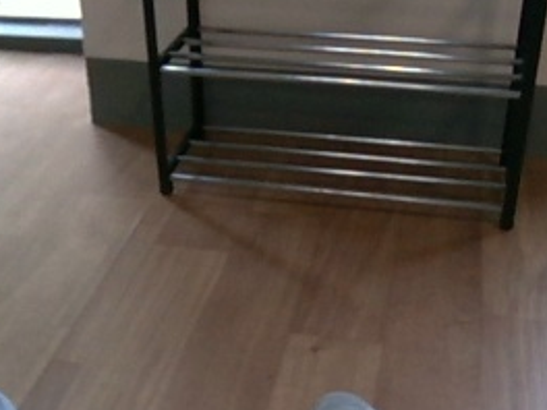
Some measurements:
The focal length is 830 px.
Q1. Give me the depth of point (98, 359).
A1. 0.876 metres

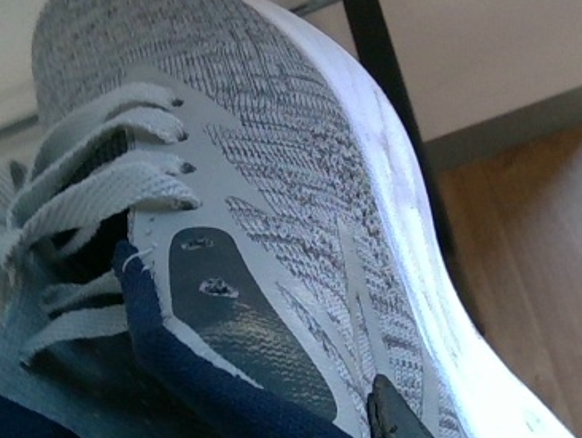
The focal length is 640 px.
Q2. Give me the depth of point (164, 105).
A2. 0.142 metres

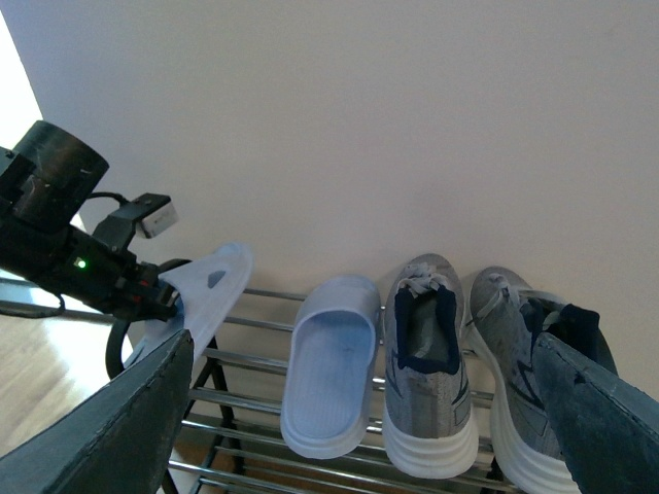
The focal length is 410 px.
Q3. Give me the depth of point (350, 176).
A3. 0.492 metres

